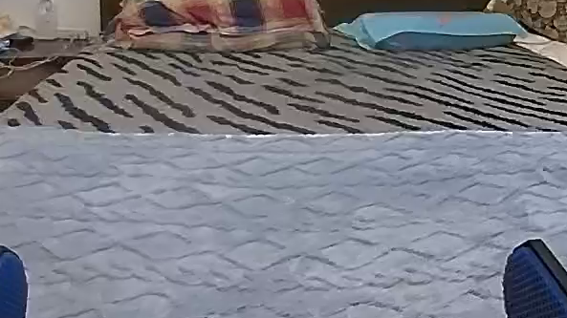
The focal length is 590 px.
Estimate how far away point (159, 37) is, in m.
1.754
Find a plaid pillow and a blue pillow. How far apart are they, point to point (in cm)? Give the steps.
Plaid pillow: pixel (226, 13), depth ≈ 178.4 cm
Blue pillow: pixel (426, 30), depth ≈ 178.5 cm
Gap in the image plane ≈ 62.2 cm
Depth gap = 178.5 - 178.4 = 0.1 cm
Straight-line distance = sqrt(gap in the image plane^2 + depth gap^2) = sqrt(62.2^2 + 0.1^2) = 62.2 cm
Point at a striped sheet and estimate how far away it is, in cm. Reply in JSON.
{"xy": [326, 95], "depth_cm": 128.6}
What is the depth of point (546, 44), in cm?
183.4
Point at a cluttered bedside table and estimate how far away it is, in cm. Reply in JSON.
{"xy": [5, 63], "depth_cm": 180.7}
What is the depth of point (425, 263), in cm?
57.2
